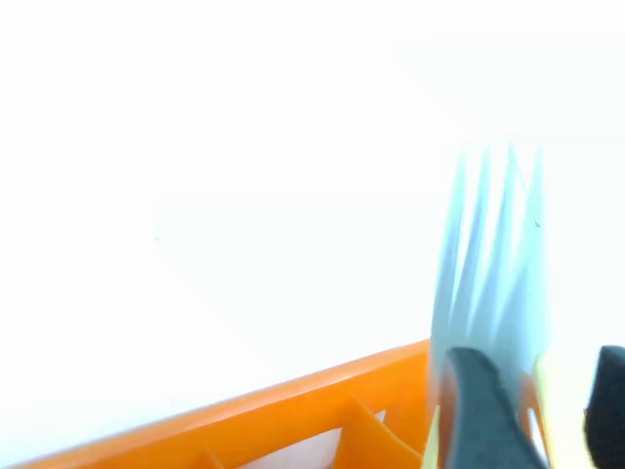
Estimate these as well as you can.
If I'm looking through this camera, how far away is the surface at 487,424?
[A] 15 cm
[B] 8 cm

B

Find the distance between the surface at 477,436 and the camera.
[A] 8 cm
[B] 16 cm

A

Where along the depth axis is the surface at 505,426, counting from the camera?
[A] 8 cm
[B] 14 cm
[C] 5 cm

A

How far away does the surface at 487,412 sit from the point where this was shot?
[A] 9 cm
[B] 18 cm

A

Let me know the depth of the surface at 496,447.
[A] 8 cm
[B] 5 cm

A

